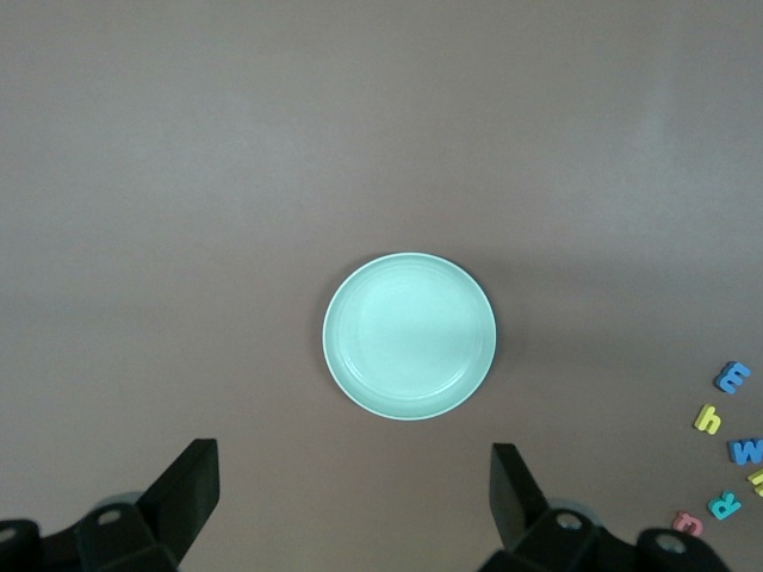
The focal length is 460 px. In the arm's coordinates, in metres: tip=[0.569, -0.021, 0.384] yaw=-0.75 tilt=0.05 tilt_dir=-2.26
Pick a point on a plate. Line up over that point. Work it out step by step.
Plate: at (409, 324)
Going straight down, the gripper lands at: (375, 298)
Gap right in the picture ~ 0.039 m
Gap up in the picture ~ -0.033 m
Picture right, in the arm's axes = (cos(yaw), sin(yaw)) = (cos(-0.75), sin(-0.75)) = (0.732, -0.682)
Picture up, in the arm's axes = (-sin(yaw), cos(yaw)) = (0.682, 0.732)
Move = gap right * picture right + gap up * picture up = 0.039 * (0.732, -0.682) + (-0.033) * (0.682, 0.732) = (0.006, -0.051) m
New position = tip + move = (0.569, -0.021) + (0.006, -0.051) = (0.575, -0.072) m
Distance to move = sqrt(0.006**2 + (-0.051)**2) = 0.051 m
Lined up before moving (within 0.02 m)? 0.051 >= 0.02, so no
